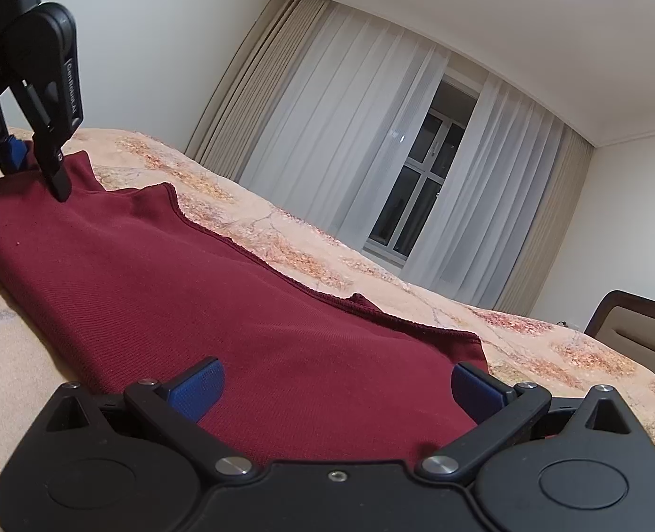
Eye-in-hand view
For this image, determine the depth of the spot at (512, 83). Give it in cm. 246
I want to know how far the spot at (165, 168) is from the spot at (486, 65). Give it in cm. 292
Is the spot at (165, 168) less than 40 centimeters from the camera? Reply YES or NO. NO
